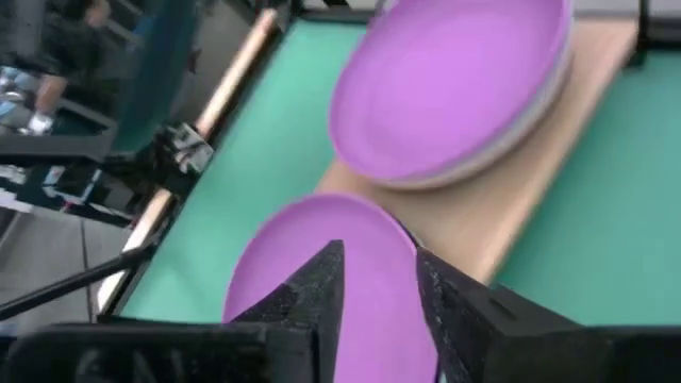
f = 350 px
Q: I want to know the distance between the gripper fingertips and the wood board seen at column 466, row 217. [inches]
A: 6.7
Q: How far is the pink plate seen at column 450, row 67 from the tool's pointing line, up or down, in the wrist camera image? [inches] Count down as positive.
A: -2.1
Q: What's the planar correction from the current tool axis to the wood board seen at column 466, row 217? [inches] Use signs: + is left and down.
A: -3.2, 2.0
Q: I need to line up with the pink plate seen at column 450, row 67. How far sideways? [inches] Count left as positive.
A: -3.1
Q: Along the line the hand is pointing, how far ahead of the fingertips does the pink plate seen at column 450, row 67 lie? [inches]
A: 8.2
